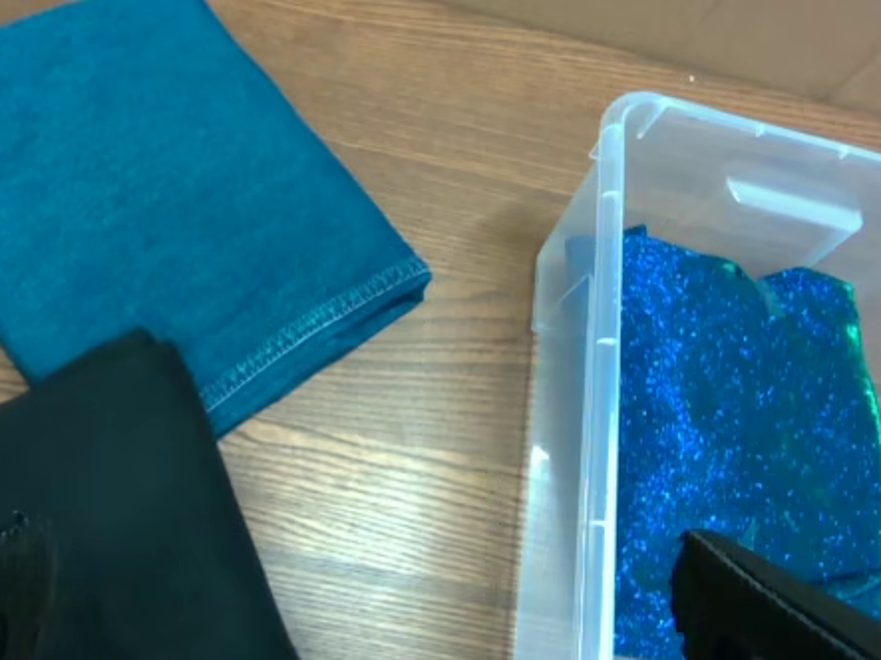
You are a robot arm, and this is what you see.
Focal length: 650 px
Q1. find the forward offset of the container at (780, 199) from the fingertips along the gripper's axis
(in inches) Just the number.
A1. 12.1

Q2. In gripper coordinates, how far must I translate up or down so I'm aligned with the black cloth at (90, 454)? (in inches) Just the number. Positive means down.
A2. 4.3

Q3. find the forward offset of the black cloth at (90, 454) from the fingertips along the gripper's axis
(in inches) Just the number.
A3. 6.5

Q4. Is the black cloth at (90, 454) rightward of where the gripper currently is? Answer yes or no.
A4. No

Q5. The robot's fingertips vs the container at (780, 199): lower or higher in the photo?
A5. Lower

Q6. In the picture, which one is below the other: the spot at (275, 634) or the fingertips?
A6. The spot at (275, 634)

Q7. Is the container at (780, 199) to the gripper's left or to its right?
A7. right

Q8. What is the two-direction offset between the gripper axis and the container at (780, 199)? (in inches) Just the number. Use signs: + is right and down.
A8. [9.9, 1.2]

